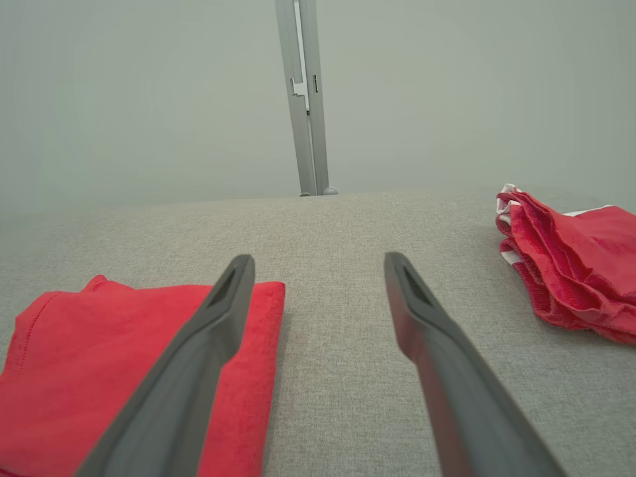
[INFO] distance from camera to pixel (287, 458) (cm): 19.2
[INFO] depth at the garment seen at (102, 371) (cm): 21.1
[INFO] sensor-to-pixel (208, 338) distance (cm): 7.4
[INFO] distance between pixel (553, 35) and the garment seen at (102, 371) (cm): 89.0
[INFO] pixel (580, 427)/pixel (416, 92) closer to camera: pixel (580, 427)
[INFO] Distance (pixel (386, 411), pixel (416, 92)) (cm): 67.7
[INFO] Distance (pixel (64, 276), pixel (208, 338)) (cm): 38.3
